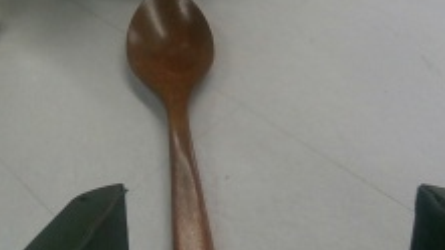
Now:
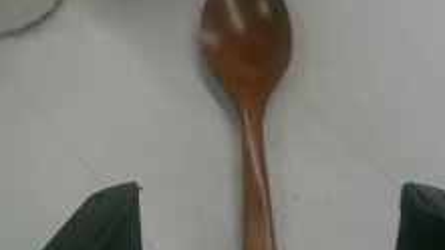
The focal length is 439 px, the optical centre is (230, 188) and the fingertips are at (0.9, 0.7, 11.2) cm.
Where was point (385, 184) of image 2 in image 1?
[316, 158]
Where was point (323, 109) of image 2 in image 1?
[249, 102]
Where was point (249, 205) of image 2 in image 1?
[178, 186]
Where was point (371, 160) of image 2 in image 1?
[300, 139]
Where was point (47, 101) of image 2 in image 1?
out of view
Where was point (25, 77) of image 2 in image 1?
out of view
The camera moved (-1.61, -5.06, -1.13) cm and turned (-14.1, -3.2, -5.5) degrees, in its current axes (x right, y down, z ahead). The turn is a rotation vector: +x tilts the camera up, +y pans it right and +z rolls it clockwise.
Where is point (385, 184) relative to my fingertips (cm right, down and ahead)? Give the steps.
Match in image 1: (316, 158)
Lens distortion: small
Without the rotation = (316, 158) rotated by (14.1, 3.2, 5.5) degrees = (355, 55)
Disparity in y = 55 - 184 = -129 px
Pixels from centre = 55 - 188 = -133 px
Depth = (focal length * move down - pixels from centre * move ahead) / disparity = (439 * (-5.06) - (-133) * (-1.13)) / (-129) = (-2221.34 - 150.29) / (-129) = -2371.63 / (-129) = 18.4 cm
Right of the camera = (x - centre x) * depth / focal length = (385 - 230) * 18.4 / 439 = 6.5 cm
Down from the camera = (y - centre y) * depth / focal length = (184 - 188) * 18.4 / 439 = -0.2 cm
Offset = (right, down, depth) - fingertips = (6.5, -0.2, 18.4) - (0.9, 0.7, 11.2) = (5.6, -0.9, 7.2) cm
Between the fingers? no
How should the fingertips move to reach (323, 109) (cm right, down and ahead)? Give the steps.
Match in image 1: (249, 102)
Lens distortion: small
Without the rotation = (249, 102) rotated by (14.1, 3.2, 5.5) degrees = (291, -15)
Disparity in y = -15 - 109 = -124 px
Pixels from centre = -15 - 188 = -203 px
Depth = (focal length * move down - pixels from centre * move ahead) / disparity = (439 * (-5.06) - (-203) * (-1.13)) / (-124) = (-2221.34 - 229.39) / (-124) = -2450.73 / (-124) = 19.8 cm
Right of the camera = (x - centre x) * depth / focal length = (323 - 230) * 19.8 / 439 = 4.2 cm
Down from the camera = (y - centre y) * depth / focal length = (109 - 188) * 19.8 / 439 = -3.6 cm
Offset = (right, down, depth) - fingertips = (4.2, -3.6, 19.8) - (0.9, 0.7, 11.2) = (3.3, -4.3, 8.6) cm
Between the fingers? no
